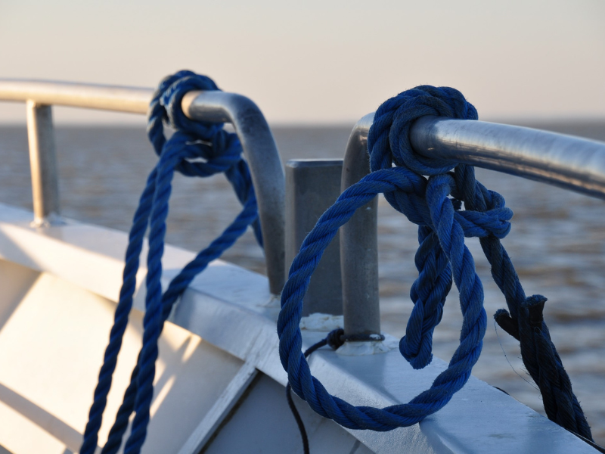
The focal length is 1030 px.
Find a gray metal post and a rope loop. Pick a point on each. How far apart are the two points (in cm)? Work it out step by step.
Gray metal post: pixel (360, 244), depth ≈ 122.3 cm
Rope loop: pixel (432, 264), depth ≈ 107.5 cm
Difference across the image ≈ 6.9 cm
Depth difference = 122.3 - 107.5 = 14.8 cm
Total distance = sqrt(difference across the image^2 + depth difference^2) = sqrt(6.9^2 + 14.8^2) = 16.3 cm
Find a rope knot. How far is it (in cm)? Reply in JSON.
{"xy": [401, 122], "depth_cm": 100.8}
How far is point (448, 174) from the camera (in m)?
1.043
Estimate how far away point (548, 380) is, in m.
1.132
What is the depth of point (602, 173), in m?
0.799
